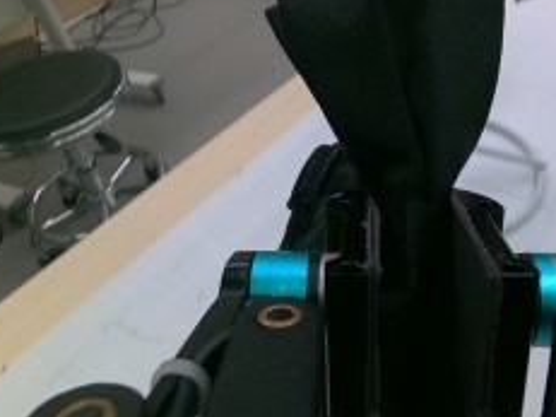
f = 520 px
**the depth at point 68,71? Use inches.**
I'd say 44 in.

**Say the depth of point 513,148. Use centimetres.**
Somewhere near 37 cm.

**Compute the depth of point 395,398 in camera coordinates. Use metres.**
Around 0.08 m.

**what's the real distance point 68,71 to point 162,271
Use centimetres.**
It comes to 89 cm.

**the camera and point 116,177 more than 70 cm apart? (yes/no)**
yes

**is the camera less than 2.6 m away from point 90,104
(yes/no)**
yes

